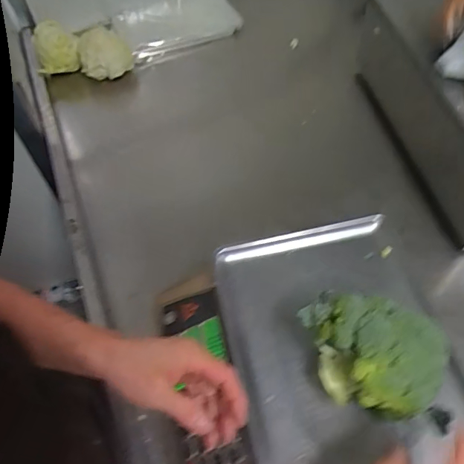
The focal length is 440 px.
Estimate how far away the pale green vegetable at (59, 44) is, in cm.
105.9
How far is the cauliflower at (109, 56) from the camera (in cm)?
101.5
